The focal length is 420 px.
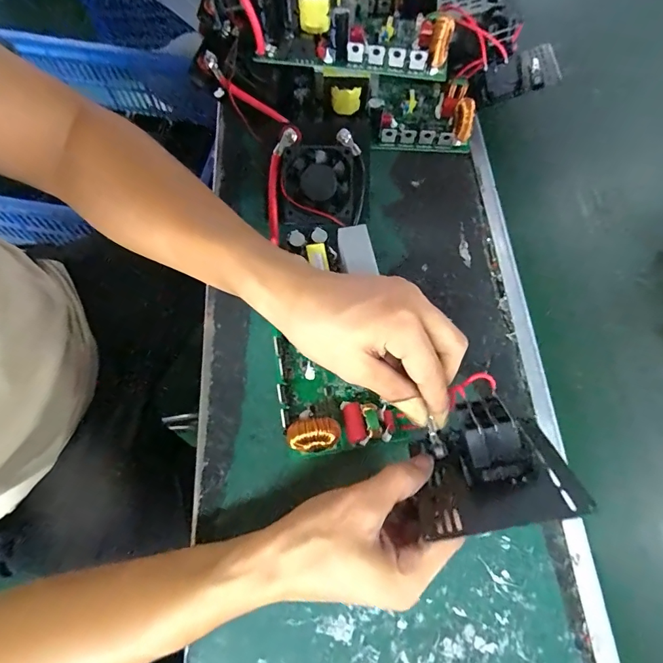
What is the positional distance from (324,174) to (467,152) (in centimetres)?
17.4

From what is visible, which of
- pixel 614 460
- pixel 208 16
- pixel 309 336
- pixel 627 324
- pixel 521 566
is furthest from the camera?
pixel 208 16

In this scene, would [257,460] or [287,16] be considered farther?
[287,16]

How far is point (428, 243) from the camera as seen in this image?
15.94 inches

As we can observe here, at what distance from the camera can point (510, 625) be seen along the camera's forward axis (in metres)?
0.286

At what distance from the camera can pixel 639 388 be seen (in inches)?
14.26

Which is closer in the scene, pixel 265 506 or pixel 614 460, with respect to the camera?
pixel 265 506

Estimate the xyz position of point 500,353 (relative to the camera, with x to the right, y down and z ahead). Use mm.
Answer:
(146, 19, 365)

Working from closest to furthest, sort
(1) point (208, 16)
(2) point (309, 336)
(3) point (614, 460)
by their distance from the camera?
(2) point (309, 336) → (3) point (614, 460) → (1) point (208, 16)

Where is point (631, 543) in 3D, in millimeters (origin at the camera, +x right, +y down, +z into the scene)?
(243, 172, 342)

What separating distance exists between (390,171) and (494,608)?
0.393m

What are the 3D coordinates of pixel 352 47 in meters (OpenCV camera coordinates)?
(0.019, -0.267, 0.395)

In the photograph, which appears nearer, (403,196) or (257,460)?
(257,460)

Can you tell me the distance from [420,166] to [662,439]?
1.096 feet

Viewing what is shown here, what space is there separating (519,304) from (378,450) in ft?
0.624

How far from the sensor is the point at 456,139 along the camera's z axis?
0.438 m

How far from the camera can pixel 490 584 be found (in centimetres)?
29.5

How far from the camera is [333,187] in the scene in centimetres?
37.9

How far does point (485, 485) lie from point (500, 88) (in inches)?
15.72

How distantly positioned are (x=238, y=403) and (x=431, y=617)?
0.207 meters

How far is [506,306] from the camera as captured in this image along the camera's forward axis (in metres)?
0.389

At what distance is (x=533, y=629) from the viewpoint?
0.286 meters

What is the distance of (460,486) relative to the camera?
0.830 ft
